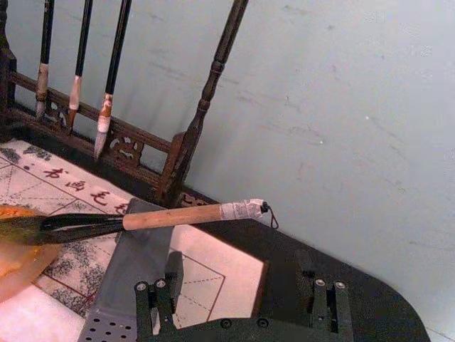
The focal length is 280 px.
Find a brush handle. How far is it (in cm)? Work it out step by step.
Pixel: (249, 208)
Edge pixels: (123, 221), (262, 207)
Span in pixels = √((262 - 123)² + (221 - 207)²) = 140 px
Physical span ≈ 11.2 cm
Depth = focal length · physical span / span in pixels = 280 · 11.2 / 140 = 22.4 cm
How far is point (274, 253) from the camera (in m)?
0.39
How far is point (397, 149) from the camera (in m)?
0.36
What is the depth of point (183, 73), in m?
0.41
